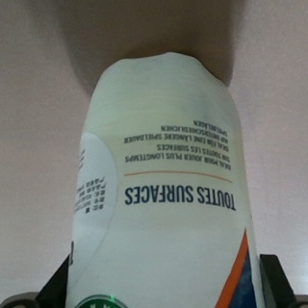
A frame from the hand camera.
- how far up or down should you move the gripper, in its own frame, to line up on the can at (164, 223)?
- That's 4 cm up, gripper frame.
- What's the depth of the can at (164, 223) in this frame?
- Around 12 cm.
